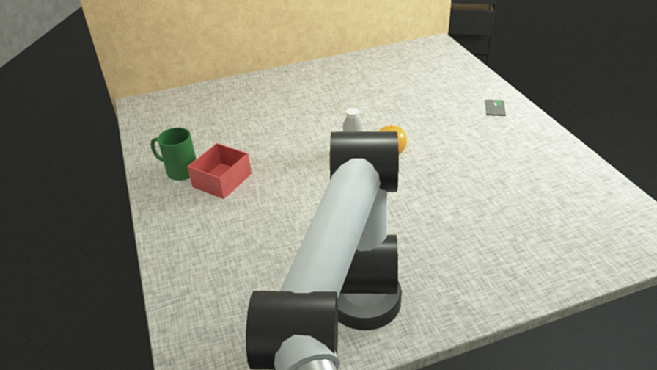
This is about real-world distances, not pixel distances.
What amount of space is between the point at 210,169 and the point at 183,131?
0.374 feet

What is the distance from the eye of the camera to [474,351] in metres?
1.940

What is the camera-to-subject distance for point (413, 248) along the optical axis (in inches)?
48.45

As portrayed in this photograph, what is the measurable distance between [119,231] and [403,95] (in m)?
1.409

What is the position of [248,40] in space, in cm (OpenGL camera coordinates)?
(-24.5, 44.4, -180.3)

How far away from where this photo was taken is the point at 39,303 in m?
2.175

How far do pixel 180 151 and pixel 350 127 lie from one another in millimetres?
413

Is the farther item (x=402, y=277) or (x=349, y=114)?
(x=349, y=114)

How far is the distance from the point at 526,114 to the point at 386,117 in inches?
15.21

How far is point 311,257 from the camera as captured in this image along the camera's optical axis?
0.848m

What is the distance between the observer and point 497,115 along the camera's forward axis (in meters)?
1.612

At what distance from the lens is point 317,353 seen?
0.741 meters

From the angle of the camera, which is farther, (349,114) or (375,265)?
(349,114)

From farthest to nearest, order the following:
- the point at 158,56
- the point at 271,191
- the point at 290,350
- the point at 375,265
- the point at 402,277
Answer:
the point at 158,56, the point at 271,191, the point at 402,277, the point at 375,265, the point at 290,350

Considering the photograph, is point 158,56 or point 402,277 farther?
point 158,56

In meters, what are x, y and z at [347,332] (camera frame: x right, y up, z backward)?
(0.034, -0.269, -1.072)

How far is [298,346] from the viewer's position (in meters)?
0.748

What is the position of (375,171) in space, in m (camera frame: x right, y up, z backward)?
(0.078, 0.023, -0.983)

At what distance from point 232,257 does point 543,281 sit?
632mm

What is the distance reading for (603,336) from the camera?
1964mm

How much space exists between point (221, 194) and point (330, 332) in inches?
27.01

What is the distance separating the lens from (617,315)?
2.029m

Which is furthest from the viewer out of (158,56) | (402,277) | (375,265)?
(158,56)
